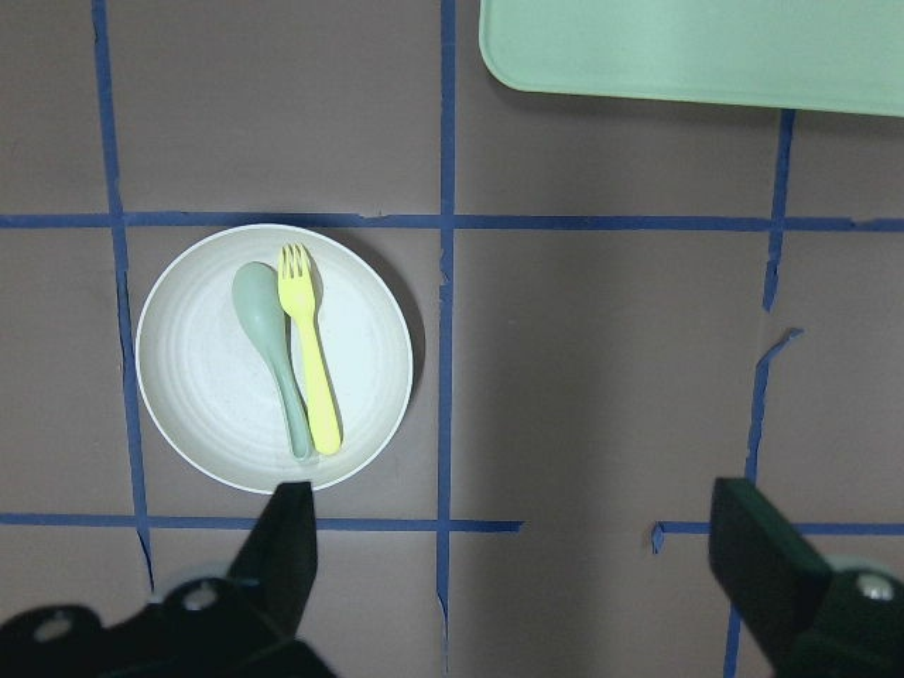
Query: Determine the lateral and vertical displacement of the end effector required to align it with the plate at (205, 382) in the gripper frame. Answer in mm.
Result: Left: 213 mm, down: 65 mm.
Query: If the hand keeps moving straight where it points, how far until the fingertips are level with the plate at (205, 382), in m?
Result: 0.326 m.
